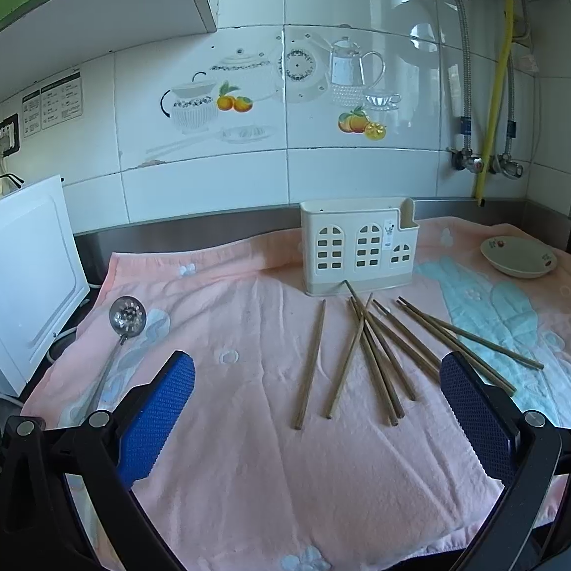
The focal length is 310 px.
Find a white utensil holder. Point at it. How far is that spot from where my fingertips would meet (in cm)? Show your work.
Where the fingertips would meet: at (316, 348), depth: about 13.1 cm
White utensil holder: at (362, 242), depth: about 46.8 cm
Ahead = object depth - fingertip depth = 46.8 - 13.1 = 33.7 cm
Right of the fingertips: about 7.0 cm
Down from the fingertips: about -7.6 cm
Total distance = sqrt(ahead^2 + right^2 + down^2) = sqrt(33.7^2 + 7.0^2 + (-7.6)^2) = 35.2 cm
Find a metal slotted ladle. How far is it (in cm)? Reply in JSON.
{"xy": [125, 315], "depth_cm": 39.3}
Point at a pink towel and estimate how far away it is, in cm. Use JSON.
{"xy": [252, 501], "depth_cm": 19.8}
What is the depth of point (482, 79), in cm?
53.5
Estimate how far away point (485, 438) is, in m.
0.07
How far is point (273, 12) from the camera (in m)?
0.41
